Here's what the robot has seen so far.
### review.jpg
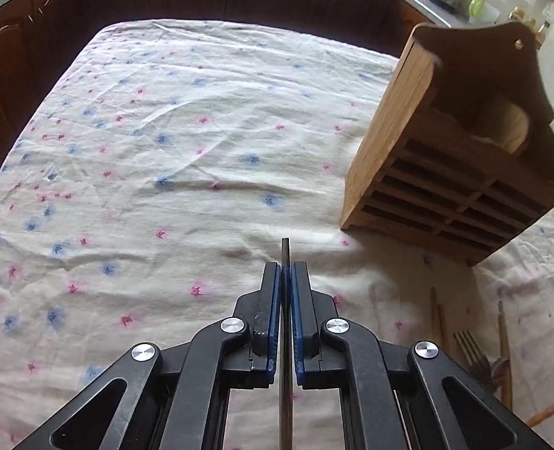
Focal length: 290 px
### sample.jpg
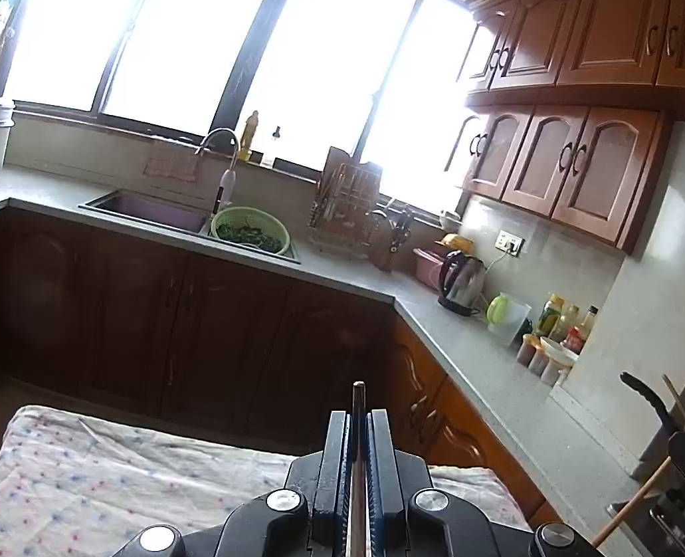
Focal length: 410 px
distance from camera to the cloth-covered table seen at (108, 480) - 0.386 m
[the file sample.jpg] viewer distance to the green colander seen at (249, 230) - 1.560 m
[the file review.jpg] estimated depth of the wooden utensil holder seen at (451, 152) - 0.133 m
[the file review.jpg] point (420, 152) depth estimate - 0.142 m
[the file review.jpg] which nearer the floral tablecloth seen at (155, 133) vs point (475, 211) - point (475, 211)
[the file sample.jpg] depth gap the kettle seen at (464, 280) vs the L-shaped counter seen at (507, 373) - 0.469 m
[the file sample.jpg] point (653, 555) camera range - 0.421 m
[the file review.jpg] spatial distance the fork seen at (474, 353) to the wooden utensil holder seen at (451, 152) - 0.165 m
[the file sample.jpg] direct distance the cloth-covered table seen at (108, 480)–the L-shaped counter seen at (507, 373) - 1.021 m
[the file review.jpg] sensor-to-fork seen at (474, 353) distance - 0.177 m
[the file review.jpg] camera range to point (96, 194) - 0.185 m
